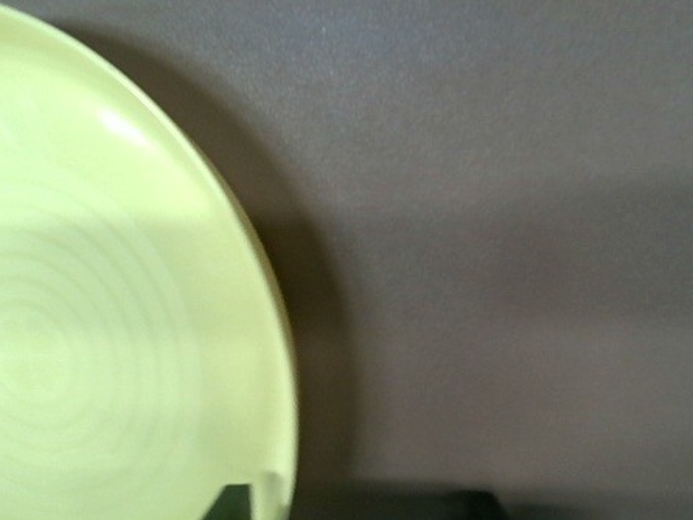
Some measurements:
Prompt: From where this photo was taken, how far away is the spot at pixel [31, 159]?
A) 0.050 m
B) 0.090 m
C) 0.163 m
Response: C

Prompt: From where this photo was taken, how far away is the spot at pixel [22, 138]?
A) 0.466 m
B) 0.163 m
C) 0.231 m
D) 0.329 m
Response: B

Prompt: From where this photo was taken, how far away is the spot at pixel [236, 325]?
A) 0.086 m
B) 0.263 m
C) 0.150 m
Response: C

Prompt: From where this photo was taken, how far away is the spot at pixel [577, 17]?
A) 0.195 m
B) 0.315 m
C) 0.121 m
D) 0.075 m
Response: C

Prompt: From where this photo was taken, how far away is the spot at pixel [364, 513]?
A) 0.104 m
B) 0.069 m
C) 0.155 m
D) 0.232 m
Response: C

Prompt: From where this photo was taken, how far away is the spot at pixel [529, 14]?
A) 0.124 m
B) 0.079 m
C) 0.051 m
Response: A

